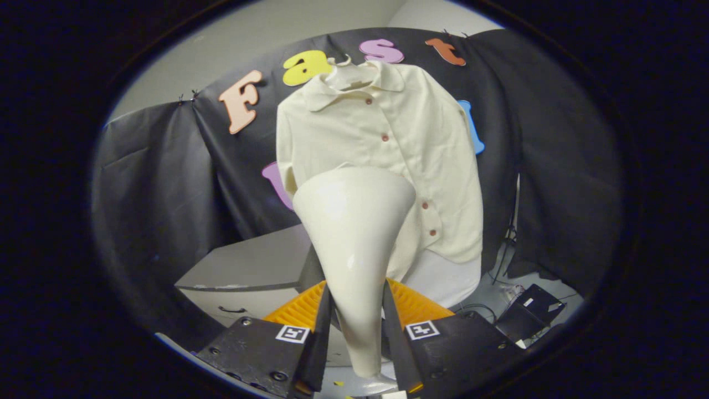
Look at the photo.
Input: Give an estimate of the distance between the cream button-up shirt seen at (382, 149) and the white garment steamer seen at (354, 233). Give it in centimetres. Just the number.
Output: 26.4
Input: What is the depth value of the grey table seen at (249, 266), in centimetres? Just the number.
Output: 34.6
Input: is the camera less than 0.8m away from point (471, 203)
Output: yep
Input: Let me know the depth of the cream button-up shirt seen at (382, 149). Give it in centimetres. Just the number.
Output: 33.8
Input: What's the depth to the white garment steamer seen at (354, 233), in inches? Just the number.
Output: 5.0
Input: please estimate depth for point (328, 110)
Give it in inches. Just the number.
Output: 12.3
